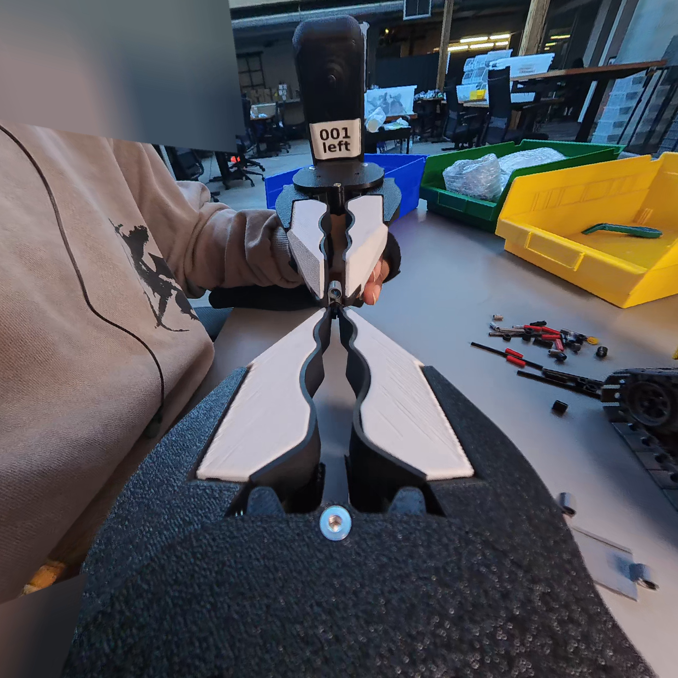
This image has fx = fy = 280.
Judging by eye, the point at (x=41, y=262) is 16.5 centimetres from the camera.
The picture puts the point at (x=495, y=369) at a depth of 26.7 centimetres.
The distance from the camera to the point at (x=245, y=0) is 492.2 centimetres.
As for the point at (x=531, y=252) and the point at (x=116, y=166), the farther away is the point at (x=531, y=252).
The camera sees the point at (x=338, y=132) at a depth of 22.1 centimetres.
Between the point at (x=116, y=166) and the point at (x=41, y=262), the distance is 14.3 centimetres.
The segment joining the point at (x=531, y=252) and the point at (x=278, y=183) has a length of 46.0 centimetres.
